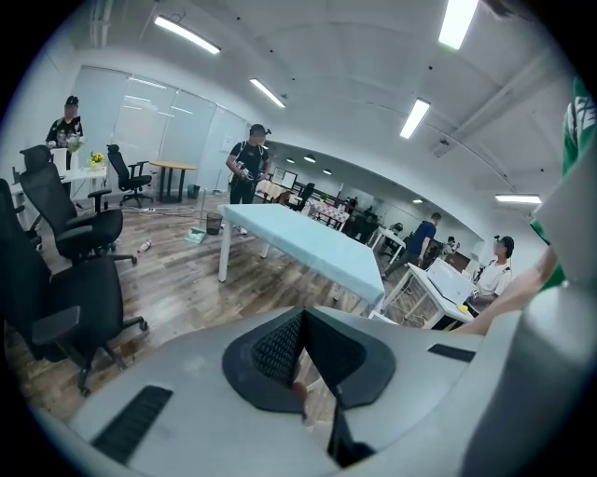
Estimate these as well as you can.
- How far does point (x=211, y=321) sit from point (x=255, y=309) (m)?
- 0.374 m.
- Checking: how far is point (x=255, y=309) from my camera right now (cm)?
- 111.2 cm.
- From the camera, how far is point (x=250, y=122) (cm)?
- 336.8 cm.
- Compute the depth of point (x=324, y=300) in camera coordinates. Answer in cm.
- 153.5 cm.
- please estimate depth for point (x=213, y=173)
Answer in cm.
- 331.0 cm.
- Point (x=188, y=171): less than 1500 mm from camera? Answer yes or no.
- No.
